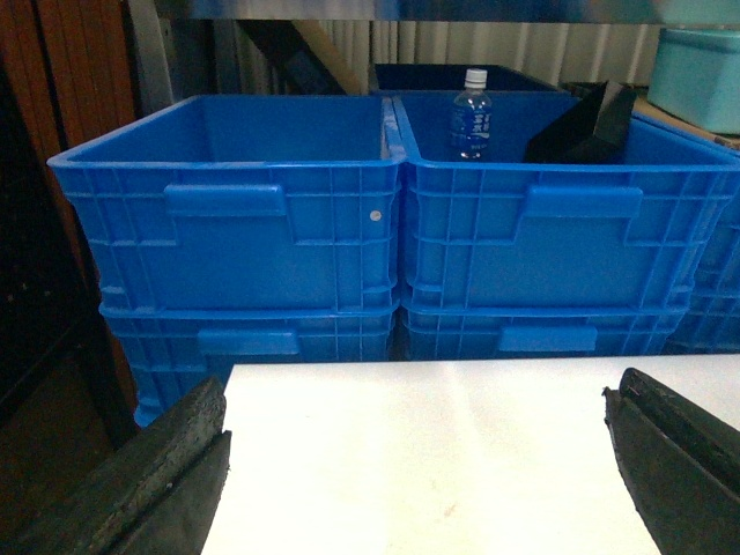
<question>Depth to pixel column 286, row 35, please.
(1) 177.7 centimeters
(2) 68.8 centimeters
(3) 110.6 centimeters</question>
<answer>3</answer>
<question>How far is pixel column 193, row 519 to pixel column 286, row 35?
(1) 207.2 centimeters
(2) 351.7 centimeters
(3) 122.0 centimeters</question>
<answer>3</answer>
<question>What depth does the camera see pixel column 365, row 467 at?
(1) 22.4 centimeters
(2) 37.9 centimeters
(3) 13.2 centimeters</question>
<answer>2</answer>
